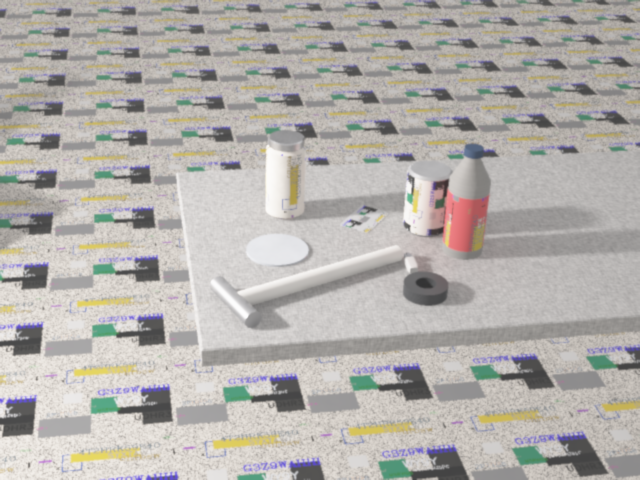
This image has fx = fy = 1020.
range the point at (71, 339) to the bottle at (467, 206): 1.52 m
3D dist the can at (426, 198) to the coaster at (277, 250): 0.26 m
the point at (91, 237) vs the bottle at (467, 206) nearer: the bottle at (467, 206)
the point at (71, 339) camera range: 2.78 m
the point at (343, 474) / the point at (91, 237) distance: 1.33 m
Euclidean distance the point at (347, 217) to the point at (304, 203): 0.09 m
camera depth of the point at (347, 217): 1.76 m
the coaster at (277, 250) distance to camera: 1.64 m
